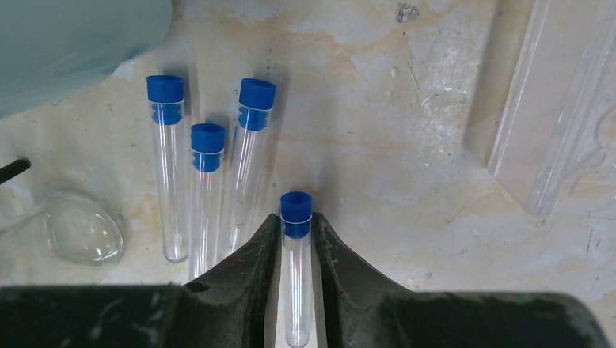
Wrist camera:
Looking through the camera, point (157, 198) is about 155 millimeters away.
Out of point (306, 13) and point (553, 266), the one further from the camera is point (553, 266).
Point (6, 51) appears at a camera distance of 53 millimeters.
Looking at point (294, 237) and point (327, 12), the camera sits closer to point (327, 12).
